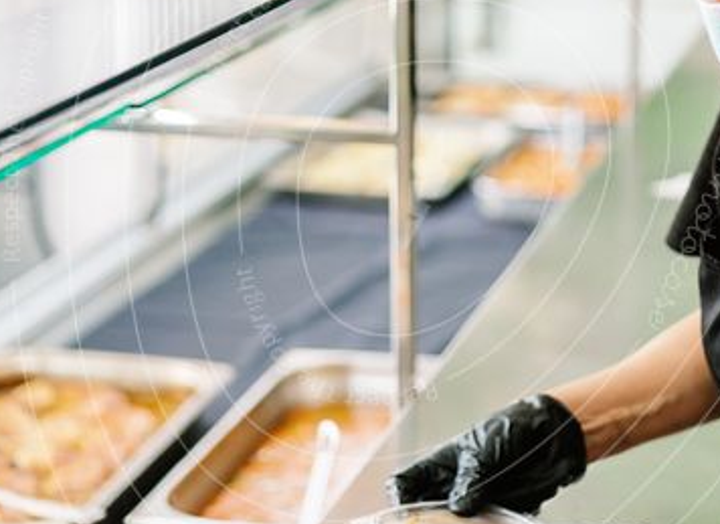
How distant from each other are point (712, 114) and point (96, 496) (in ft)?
3.80

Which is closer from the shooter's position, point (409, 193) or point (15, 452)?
point (409, 193)

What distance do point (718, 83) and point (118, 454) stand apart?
1.25 meters

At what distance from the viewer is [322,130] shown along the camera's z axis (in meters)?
1.17

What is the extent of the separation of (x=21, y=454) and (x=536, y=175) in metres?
1.00

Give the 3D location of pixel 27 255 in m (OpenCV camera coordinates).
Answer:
(-0.38, -0.01, 1.83)

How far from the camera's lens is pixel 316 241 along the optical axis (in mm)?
2074

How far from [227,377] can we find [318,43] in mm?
841

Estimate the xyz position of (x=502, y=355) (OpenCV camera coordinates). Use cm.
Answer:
(13, 9, 146)

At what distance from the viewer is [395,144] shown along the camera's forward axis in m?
1.23

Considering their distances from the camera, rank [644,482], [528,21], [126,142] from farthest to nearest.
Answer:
[528,21] → [126,142] → [644,482]

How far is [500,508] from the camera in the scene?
1024 mm

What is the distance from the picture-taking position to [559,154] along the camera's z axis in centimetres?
232

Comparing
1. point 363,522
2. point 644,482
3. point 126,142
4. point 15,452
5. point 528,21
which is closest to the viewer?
point 363,522

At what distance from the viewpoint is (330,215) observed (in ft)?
7.04

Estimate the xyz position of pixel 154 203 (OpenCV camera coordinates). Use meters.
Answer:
(-0.26, -0.07, 2.03)

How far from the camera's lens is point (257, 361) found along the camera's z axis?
1.72 meters

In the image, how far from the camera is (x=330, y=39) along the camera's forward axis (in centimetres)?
241

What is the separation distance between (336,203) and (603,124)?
1.74 feet

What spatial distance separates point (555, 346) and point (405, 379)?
0.71 ft

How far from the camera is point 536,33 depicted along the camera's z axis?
283 centimetres

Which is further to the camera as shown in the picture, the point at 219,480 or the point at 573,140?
the point at 573,140
